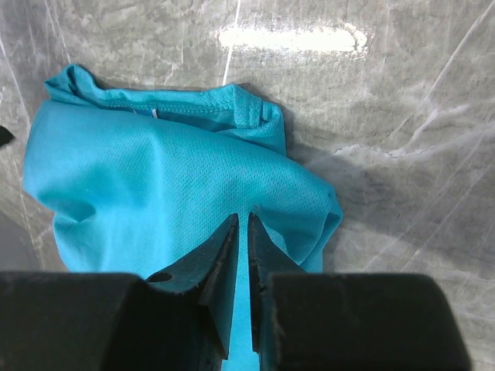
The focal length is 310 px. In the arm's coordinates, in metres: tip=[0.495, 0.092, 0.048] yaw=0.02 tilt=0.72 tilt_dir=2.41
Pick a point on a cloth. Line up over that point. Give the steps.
Cloth: pixel (140, 173)
Going straight down, the gripper lands at: (243, 220)
Gap right in the image ~ -0.072 m
Gap up in the image ~ 0.010 m
Image right, in the arm's axes = (cos(yaw), sin(yaw)) = (cos(0.02), sin(0.02)) = (1.000, 0.020)
Image up, in the arm's axes = (-sin(yaw), cos(yaw)) = (-0.020, 1.000)
Move = gap right * image right + gap up * image up = -0.072 * (1.000, 0.020) + 0.010 * (-0.020, 1.000) = (-0.072, 0.009) m
New position = tip + move = (0.495, 0.092) + (-0.072, 0.009) = (0.423, 0.101) m
Length of the move = sqrt((-0.072)**2 + 0.009**2) = 0.073 m
Lined up already (within 0.02 m)? 0.073 >= 0.02, so no
